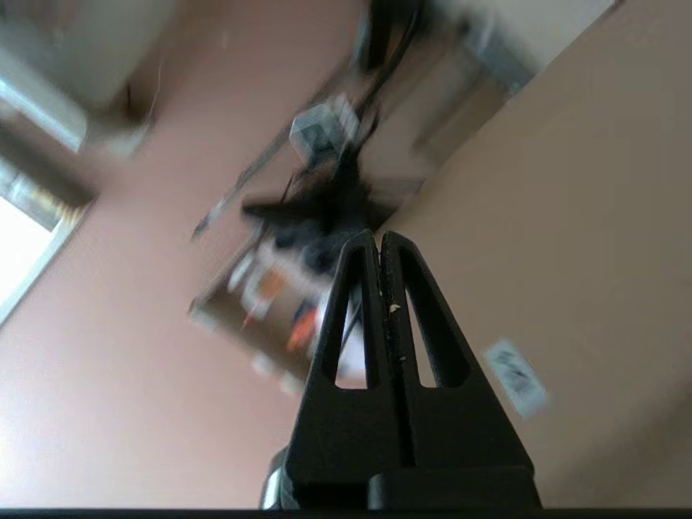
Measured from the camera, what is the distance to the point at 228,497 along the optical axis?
1.86m

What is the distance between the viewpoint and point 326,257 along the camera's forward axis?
0.42m

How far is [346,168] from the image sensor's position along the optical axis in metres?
0.44

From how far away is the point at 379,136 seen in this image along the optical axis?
1.40 meters

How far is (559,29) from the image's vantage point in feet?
2.59

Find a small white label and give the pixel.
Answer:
(515,378)
